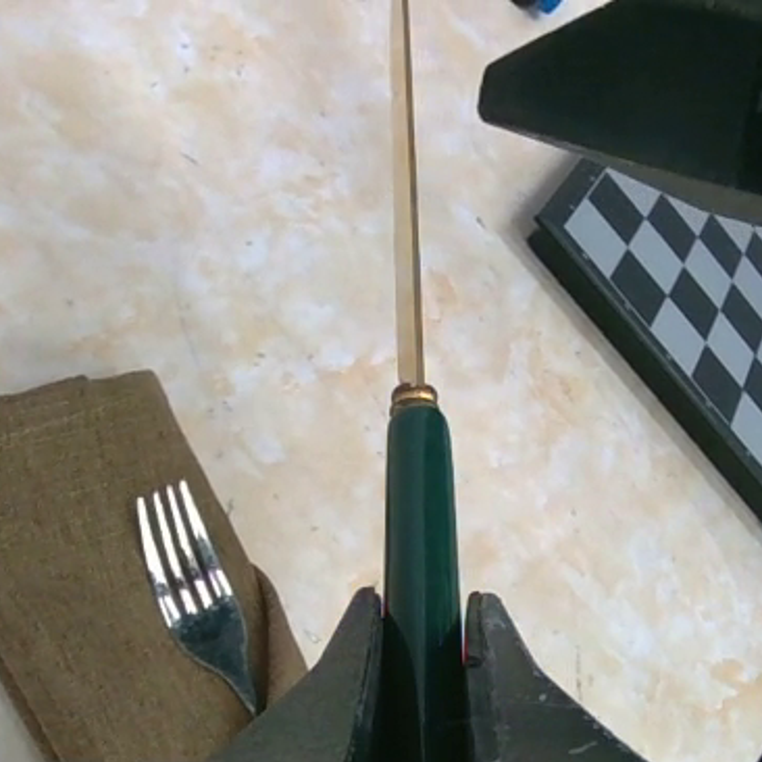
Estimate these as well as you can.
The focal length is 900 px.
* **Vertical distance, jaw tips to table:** 155 millimeters.
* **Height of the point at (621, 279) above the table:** 20 millimeters.
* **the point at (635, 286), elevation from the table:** 20 millimeters.
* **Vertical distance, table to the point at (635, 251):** 21 millimeters.
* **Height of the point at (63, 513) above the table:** 26 millimeters.
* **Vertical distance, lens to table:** 269 millimeters.
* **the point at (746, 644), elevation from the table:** 0 millimeters.
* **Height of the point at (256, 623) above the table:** 18 millimeters.
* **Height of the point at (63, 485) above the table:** 28 millimeters.
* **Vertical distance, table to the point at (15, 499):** 29 millimeters.
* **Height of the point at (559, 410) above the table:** 0 millimeters.
